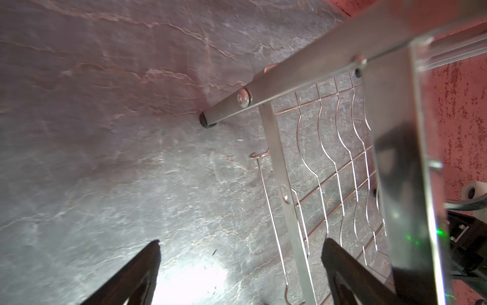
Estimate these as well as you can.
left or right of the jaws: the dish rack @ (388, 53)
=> right
